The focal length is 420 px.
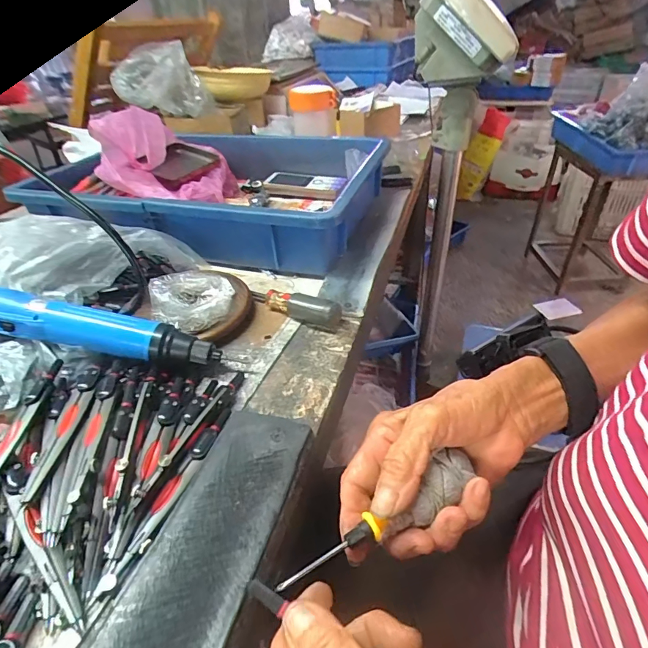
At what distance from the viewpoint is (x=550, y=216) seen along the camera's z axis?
2.085 metres

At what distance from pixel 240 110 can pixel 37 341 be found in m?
0.762

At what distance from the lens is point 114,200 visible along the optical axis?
0.459 meters

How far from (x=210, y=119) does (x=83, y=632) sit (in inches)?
33.49

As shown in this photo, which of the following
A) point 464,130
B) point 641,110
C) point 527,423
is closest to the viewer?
point 527,423

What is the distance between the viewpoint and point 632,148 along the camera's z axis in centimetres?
109.4

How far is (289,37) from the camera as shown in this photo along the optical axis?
139.5 centimetres

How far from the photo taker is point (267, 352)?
1.205 feet

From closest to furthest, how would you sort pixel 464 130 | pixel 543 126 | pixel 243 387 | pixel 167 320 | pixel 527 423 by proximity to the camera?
pixel 527 423 < pixel 243 387 < pixel 167 320 < pixel 464 130 < pixel 543 126

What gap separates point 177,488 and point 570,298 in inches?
63.16

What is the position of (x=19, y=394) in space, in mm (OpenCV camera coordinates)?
(-223, 51, 310)

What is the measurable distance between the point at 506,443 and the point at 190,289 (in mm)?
313

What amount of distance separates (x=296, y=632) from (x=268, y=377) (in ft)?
0.638

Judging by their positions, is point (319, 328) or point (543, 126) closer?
point (319, 328)

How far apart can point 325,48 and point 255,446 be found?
157.2 centimetres

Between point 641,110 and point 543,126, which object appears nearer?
point 641,110

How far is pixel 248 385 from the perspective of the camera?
336 mm

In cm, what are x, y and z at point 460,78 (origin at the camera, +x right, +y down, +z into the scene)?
(21.3, -38.2, 66.1)

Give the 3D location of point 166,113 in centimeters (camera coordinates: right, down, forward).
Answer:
(-31.7, -42.2, 85.1)

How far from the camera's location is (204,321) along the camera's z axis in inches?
15.12

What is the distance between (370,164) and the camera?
0.526 metres

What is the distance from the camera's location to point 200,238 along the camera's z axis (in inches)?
18.22

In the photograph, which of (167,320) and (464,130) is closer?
(167,320)
